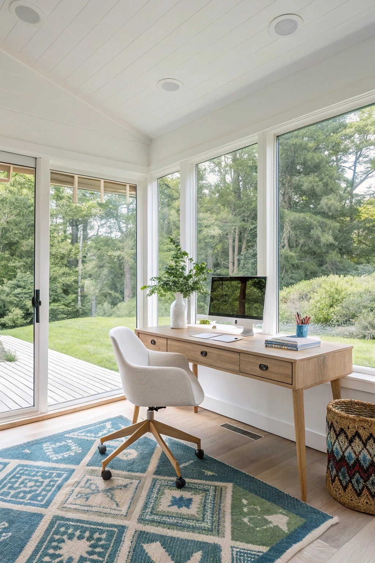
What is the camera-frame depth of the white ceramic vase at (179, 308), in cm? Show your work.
Opposite edges: (178, 291), (178, 328)
Physical size across the view: about 30.5 cm
Size in the image = 328 - 291 = 37 px
Focal length: about 370 px
Distance = focal length * physical size / size in the image = 370 * 30.5 / 37 = 305.0 cm
